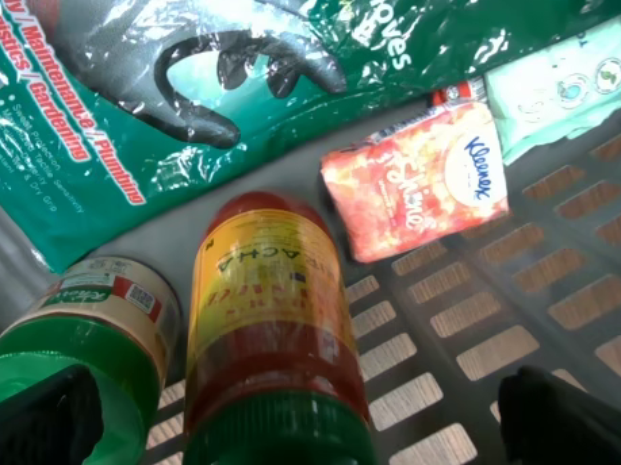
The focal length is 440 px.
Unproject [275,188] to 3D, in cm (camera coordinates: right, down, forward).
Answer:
(-1.7, -2.2, 21.7)

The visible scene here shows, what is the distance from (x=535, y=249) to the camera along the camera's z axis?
0.18 m

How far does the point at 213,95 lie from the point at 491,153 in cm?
12.5

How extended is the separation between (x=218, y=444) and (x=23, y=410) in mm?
38

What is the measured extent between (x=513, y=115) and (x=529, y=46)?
0.094 feet

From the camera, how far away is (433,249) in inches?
8.44

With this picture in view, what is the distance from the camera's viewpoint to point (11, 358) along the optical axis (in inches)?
5.80

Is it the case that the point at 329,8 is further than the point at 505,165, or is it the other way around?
the point at 505,165

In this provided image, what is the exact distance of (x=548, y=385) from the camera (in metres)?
0.08

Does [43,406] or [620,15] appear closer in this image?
[43,406]

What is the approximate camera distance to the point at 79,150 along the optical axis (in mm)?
193

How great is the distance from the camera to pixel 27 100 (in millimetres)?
184

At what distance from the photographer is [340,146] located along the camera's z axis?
210 mm

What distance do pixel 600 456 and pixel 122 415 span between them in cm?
14.9

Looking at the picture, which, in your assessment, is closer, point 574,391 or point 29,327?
point 574,391

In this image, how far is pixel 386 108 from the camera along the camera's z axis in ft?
0.67

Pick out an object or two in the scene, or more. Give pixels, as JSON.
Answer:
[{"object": "sauce bottle", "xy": [267, 321]}]

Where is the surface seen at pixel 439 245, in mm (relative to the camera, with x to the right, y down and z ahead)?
(63, 6, 215)
